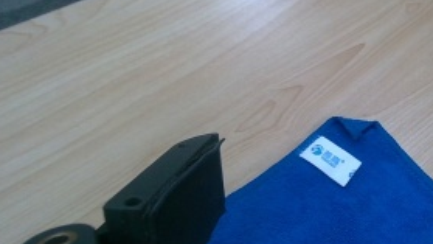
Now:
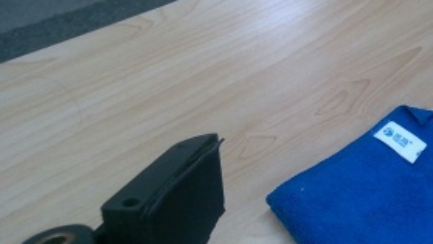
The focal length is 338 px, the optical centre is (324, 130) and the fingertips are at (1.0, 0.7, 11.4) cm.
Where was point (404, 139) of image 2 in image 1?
[335, 157]
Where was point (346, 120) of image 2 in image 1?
[272, 136]
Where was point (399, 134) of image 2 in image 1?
[329, 152]
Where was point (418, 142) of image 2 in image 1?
[351, 160]
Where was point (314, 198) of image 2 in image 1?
[217, 241]
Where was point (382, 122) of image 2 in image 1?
[311, 137]
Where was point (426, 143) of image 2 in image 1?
[360, 161]
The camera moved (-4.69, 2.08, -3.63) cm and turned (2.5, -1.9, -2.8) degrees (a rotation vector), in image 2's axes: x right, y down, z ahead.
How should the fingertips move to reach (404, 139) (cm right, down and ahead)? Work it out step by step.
In image 1: (335, 157)
Lens distortion: small
Corrected for the turn = (335, 157) rotated by (-2.5, 1.9, 2.8) degrees = (345, 173)
Disparity in x = 345 - 404 = -59 px
Pixels from centre = 345 - 324 = 21 px
Depth = (focal length · move right - pixels from centre · move ahead) / disparity = (338 · (-4.69) - 21 · (-3.63)) / (-59) = (-1585.22 - (-76.23)) / (-59) = -1508.99 / (-59) = 25.6 cm
Right of the camera = (x - centre x) · depth / focal length = (404 - 324) · 25.6 / 338 = 6.1 cm
Down from the camera = (y - centre y) · depth / focal length = (139 - 130) · 25.6 / 338 = 0.7 cm
From the fingertips = (right, down, depth) - fingertips = (6.1, 0.7, 25.6) - (1.0, 0.7, 11.4) = (5.1, 0.0, 14.2) cm
Between the fingers? no
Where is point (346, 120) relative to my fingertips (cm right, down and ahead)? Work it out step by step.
In image 1: (272, 136)
Lens distortion: small
Corrected for the turn = (272, 136) rotated by (-2.5, 1.9, 2.8) degrees = (283, 148)
Disparity in x = 283 - 346 = -63 px
Pixels from centre = 283 - 324 = -41 px
Depth = (focal length · move right - pixels from centre · move ahead) / disparity = (338 · (-4.69) - (-41) · (-3.63)) / (-63) = (-1585.22 - 148.83) / (-63) = -1734.05 / (-63) = 27.5 cm
Right of the camera = (x - centre x) · depth / focal length = (346 - 324) · 27.5 / 338 = 1.8 cm
Down from the camera = (y - centre y) · depth / focal length = (120 - 130) · 27.5 / 338 = -0.8 cm
From the fingertips = (right, down, depth) - fingertips = (1.8, -0.8, 27.5) - (1.0, 0.7, 11.4) = (0.8, -1.5, 16.1) cm
Between the fingers? no
